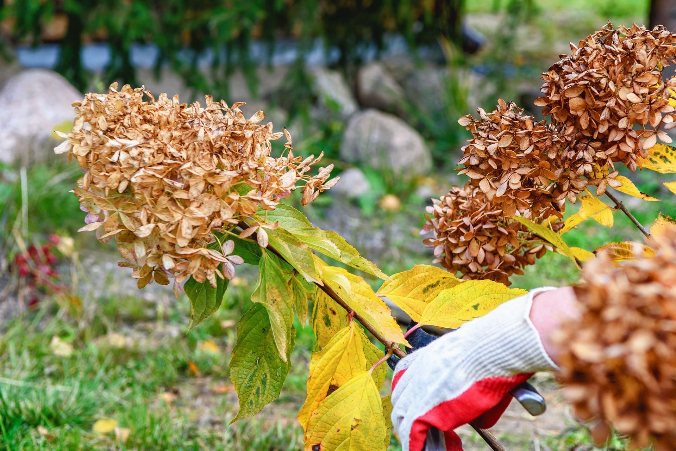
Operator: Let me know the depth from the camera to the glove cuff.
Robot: 0.588 meters
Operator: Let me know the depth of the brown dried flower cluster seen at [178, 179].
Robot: 0.665 meters
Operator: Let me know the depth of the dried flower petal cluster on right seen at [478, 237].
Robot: 0.754 meters
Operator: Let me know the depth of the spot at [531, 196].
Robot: 0.724 meters
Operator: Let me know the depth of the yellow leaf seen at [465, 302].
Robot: 0.700 meters
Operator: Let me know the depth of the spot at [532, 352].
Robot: 0.580 meters
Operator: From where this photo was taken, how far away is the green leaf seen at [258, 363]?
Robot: 0.745 meters
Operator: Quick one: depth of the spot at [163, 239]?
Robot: 0.657 meters
